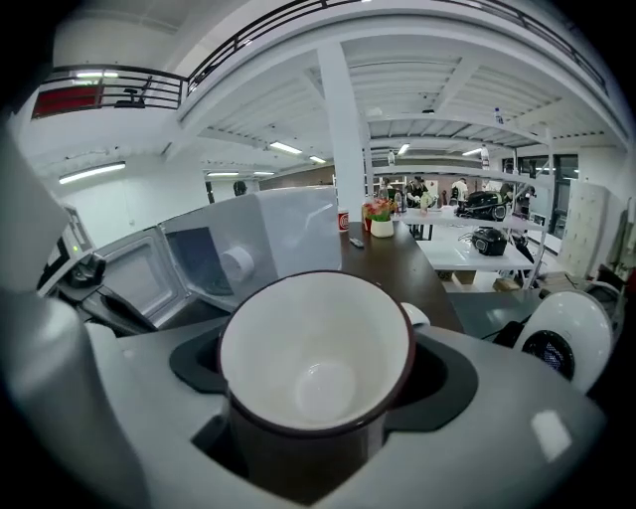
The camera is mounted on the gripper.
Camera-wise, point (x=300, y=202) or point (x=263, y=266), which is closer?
point (x=263, y=266)
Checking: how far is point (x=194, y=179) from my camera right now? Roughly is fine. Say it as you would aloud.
two hundred eighty-three centimetres
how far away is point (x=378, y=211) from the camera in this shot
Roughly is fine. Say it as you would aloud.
sixty-four centimetres
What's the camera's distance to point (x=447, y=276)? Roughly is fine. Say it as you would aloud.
one hundred forty-three centimetres
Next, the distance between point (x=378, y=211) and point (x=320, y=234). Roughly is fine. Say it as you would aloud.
forty-nine centimetres
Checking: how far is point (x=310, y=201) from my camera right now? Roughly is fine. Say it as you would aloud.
twenty-two centimetres
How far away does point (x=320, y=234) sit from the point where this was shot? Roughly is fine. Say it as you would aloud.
twenty-seven centimetres
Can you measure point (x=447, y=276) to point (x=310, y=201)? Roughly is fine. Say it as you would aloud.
two hundred centimetres
